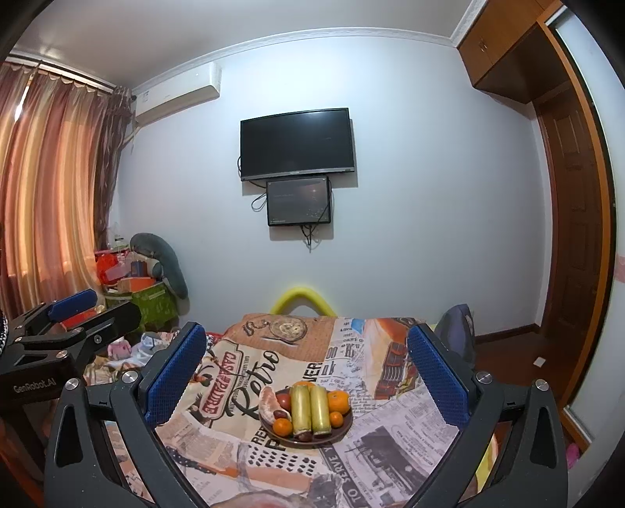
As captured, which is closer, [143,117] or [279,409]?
[279,409]

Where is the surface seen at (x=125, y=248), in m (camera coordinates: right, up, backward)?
(-1.529, 0.086, -1.641)

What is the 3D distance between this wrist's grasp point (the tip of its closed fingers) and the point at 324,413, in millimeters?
373

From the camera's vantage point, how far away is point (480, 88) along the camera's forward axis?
1150 millimetres

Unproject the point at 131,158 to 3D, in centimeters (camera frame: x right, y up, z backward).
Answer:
(-159.4, 91.3, -164.5)

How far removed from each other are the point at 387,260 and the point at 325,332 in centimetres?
86.5

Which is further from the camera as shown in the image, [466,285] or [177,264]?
[177,264]

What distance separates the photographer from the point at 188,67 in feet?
4.56

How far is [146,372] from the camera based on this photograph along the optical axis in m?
0.08

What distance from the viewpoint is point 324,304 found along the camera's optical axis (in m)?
1.57

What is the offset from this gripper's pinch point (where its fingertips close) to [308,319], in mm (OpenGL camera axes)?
(11, -189, -757)

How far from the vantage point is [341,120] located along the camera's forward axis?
1331 mm

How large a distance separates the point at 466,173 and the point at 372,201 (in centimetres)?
73.6

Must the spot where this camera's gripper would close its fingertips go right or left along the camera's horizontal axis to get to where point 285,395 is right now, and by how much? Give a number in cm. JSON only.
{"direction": "left", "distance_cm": 4.3}

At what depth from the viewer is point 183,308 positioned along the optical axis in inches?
68.66

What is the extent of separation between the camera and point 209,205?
159.6cm

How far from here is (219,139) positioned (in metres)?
1.52

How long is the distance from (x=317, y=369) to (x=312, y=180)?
110.0 centimetres

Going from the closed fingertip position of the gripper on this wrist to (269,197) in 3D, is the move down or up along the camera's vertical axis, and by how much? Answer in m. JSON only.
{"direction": "up", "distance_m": 0.415}

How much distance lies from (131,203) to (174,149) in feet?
2.07

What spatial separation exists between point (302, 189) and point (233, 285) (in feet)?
2.67

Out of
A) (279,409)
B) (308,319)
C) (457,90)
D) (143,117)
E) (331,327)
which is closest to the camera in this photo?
(279,409)

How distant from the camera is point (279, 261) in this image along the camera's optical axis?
1.58 m

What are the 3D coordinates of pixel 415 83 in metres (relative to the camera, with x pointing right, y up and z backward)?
(0.789, 1.260, -1.259)

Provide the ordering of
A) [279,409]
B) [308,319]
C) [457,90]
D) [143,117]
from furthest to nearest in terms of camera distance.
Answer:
[143,117], [457,90], [308,319], [279,409]

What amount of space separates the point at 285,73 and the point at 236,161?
0.77m
